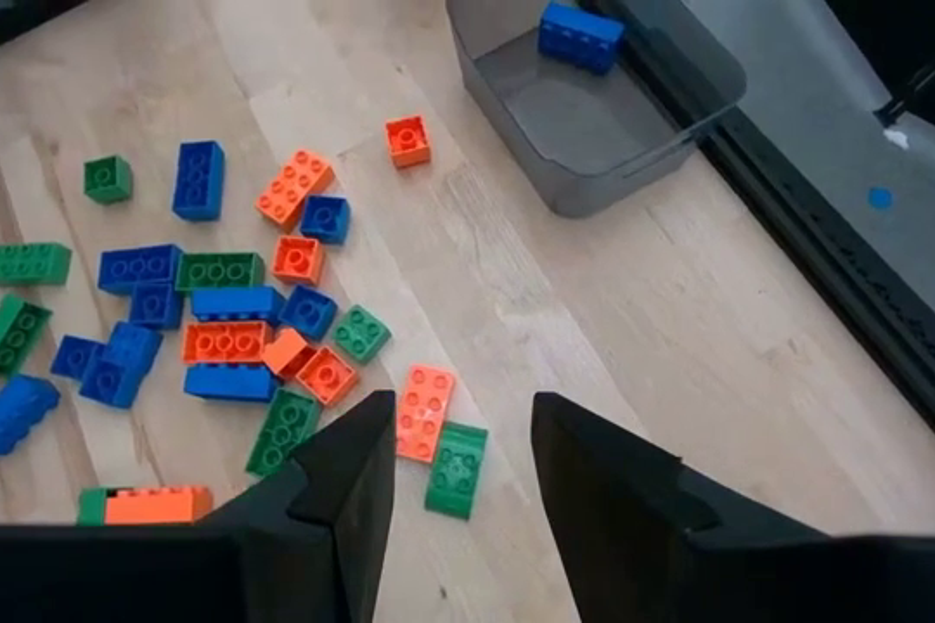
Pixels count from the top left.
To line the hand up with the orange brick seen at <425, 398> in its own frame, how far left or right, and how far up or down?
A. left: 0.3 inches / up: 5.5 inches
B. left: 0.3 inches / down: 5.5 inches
B
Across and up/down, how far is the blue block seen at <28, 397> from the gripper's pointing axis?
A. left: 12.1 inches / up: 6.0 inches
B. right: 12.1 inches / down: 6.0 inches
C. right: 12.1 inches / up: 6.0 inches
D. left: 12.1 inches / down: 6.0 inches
D
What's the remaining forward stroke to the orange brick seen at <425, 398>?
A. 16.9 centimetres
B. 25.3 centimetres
B
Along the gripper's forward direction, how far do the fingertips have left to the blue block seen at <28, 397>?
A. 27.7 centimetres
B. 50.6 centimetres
A
